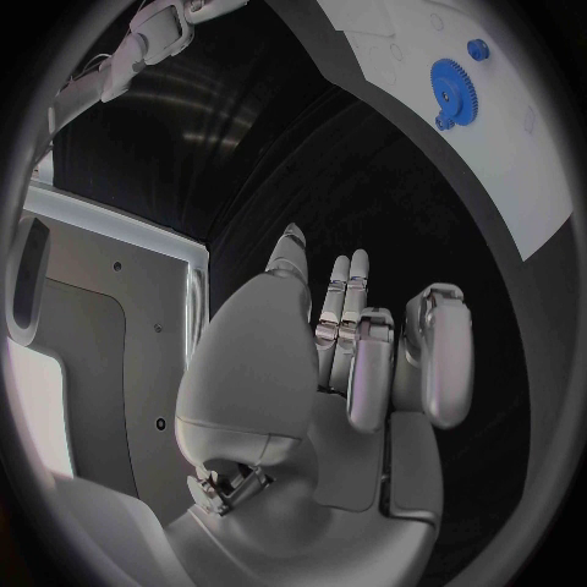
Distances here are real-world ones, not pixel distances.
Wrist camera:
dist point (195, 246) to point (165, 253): 0.29 metres
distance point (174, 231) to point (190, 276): 0.43 metres
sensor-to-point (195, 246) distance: 1.42 metres
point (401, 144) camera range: 0.44 metres
